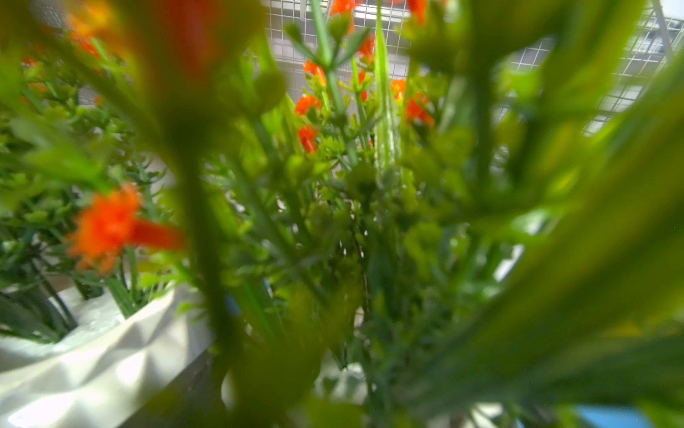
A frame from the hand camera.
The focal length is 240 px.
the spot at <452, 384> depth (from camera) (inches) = 3.0
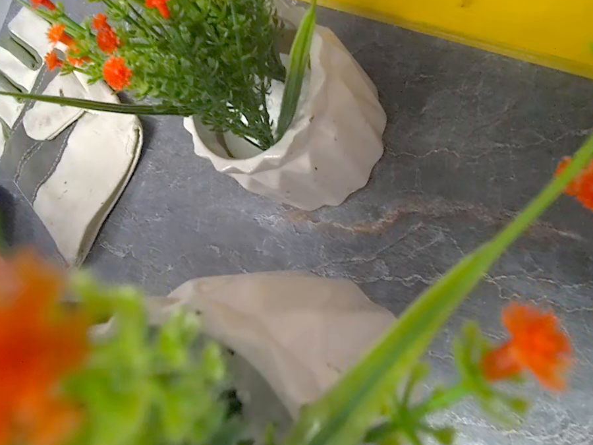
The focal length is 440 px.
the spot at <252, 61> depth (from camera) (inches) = 6.9
